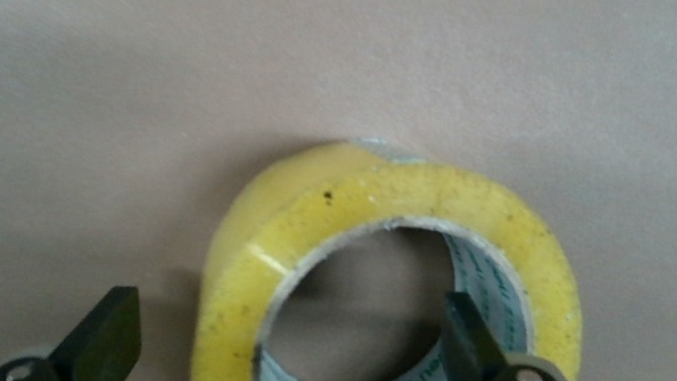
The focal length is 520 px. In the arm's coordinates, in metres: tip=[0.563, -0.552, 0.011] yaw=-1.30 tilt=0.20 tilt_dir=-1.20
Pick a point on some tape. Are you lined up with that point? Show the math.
Tape: pixel (294, 239)
Where the gripper would land: (289, 310)
Gap right in the image ≈ -0.004 m
Gap up in the image ≈ 0.038 m
Image right, in the arm's axes = (cos(yaw), sin(yaw)) = (cos(-1.30), sin(-1.30)) = (0.267, -0.964)
Image up, in the arm's axes = (-sin(yaw), cos(yaw)) = (0.964, 0.267)
Move = gap right × image right + gap up × image up = -0.004 × (0.267, -0.964) + 0.038 × (0.964, 0.267) = (0.036, 0.014) m
Goal = tip + move = (0.563, -0.552) + (0.036, 0.014) = (0.599, -0.538) m
Distance to move = √(0.036² + 0.014²) = 0.039 m
Lined up (within 0.02 m)? 0.039 ≥ 0.02, so no
